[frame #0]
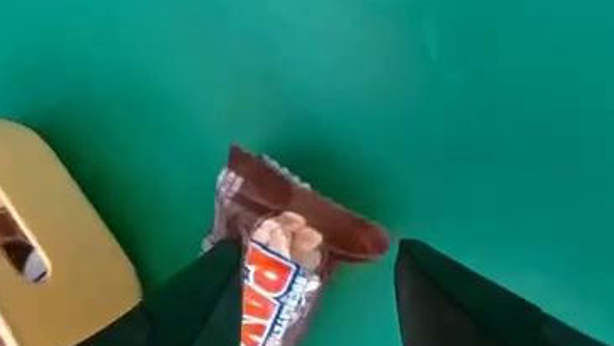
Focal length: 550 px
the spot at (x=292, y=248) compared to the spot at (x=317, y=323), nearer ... The spot at (x=292, y=248)
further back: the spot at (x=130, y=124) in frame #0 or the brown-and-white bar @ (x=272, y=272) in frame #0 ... The spot at (x=130, y=124) in frame #0
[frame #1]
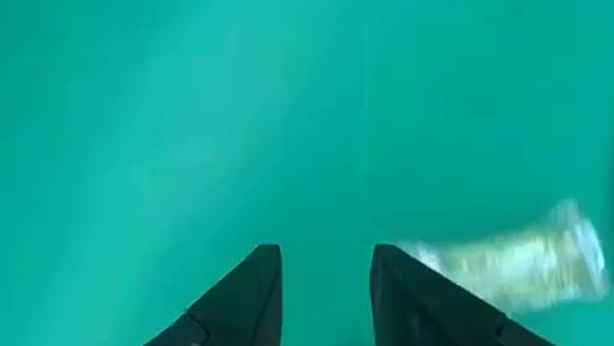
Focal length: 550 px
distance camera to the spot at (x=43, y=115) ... 207 mm
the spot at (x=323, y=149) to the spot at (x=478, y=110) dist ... 64 mm
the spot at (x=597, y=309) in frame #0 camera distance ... 132 mm
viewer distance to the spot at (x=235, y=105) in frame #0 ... 149 mm
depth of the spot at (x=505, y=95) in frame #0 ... 129 mm
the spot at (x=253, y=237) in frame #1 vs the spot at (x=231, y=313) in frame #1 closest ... The spot at (x=231, y=313) in frame #1
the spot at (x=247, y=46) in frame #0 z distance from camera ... 145 mm
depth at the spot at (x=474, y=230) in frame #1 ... 219 mm
